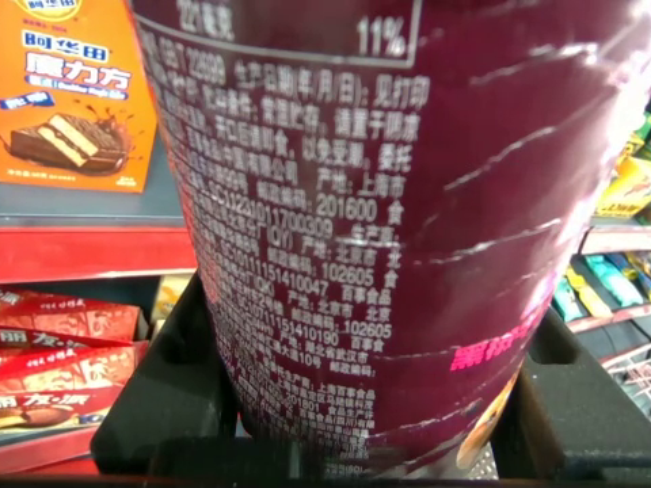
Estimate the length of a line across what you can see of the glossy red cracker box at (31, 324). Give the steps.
Physical span: about 6.4 cm
Endpoints: (31, 292), (31, 346)
Span in the image = 346 - 292 = 54 px
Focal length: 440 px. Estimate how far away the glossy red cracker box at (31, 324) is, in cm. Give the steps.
Distance = focal length * physical span / span in the image = 440 * 6.4 / 54 = 52.1 cm
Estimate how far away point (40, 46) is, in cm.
25.4
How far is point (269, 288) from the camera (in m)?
0.058
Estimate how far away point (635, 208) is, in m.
0.818
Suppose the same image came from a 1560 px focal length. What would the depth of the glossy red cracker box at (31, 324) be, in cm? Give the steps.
Distance = focal length * physical span / span in the image = 1560 * 6.4 / 54 = 184.9 cm
